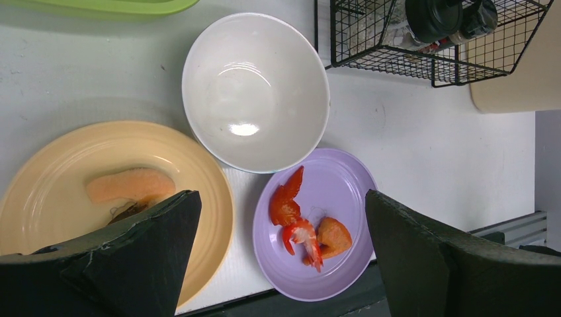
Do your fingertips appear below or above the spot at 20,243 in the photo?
The fingertips appear above the spot at 20,243 in the photo.
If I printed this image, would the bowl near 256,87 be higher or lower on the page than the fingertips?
The bowl near 256,87 is higher in the image.
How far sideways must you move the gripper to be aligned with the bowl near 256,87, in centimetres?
Around 3.3 cm left.
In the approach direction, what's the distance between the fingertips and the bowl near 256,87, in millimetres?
203 mm or so.
